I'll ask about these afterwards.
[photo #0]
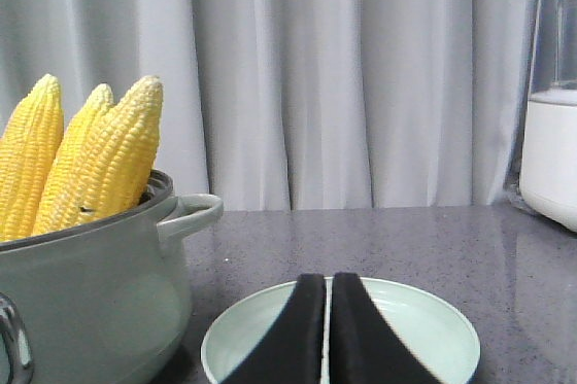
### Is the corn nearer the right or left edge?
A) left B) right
A)

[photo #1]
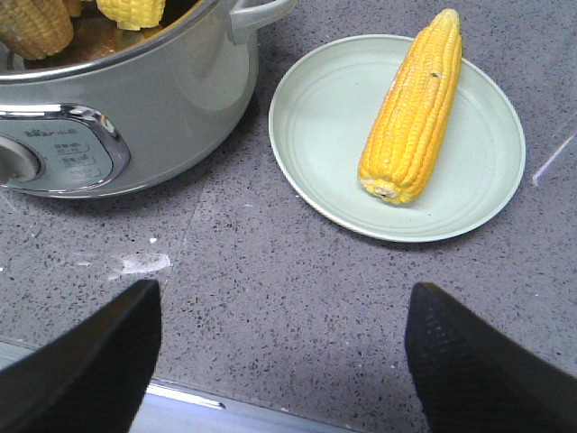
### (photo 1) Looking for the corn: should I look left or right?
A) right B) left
A)

